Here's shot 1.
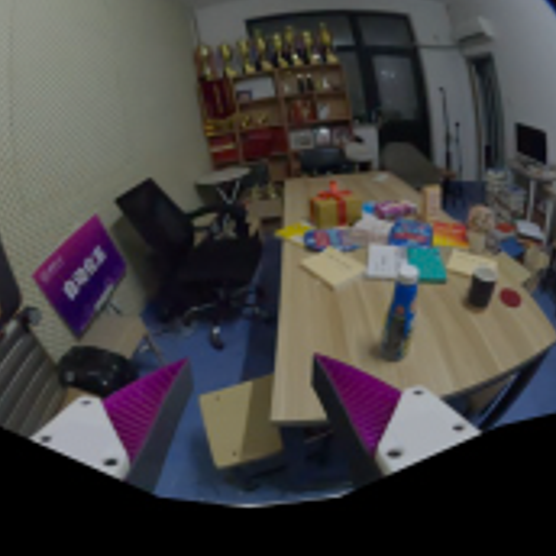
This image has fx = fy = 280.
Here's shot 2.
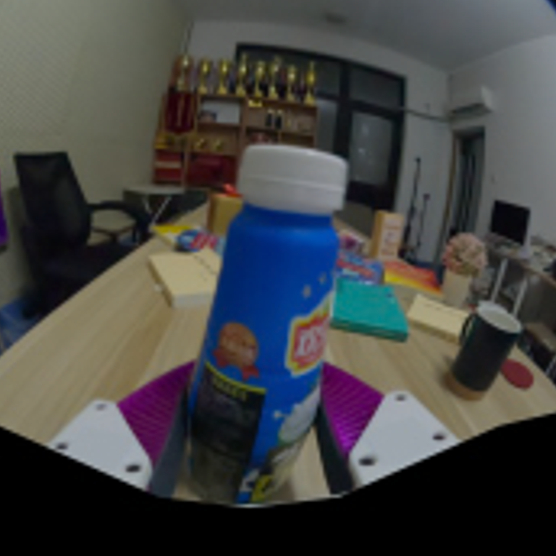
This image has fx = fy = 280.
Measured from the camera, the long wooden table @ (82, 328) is 0.30 meters away.
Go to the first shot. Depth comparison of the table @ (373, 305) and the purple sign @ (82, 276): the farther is the purple sign.
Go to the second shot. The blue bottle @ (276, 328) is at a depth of 0.09 meters.
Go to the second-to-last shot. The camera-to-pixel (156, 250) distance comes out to 1.47 meters.
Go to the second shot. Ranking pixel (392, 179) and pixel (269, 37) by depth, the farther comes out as pixel (392, 179).
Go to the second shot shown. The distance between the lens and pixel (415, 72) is 2.79 meters.
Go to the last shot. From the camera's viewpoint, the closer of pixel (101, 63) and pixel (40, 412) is pixel (40, 412).
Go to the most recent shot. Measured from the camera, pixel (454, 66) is 2.58 meters away.
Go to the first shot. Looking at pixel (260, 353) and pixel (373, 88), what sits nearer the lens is pixel (260, 353).
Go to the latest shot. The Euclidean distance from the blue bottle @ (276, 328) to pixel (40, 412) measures 0.25 meters.
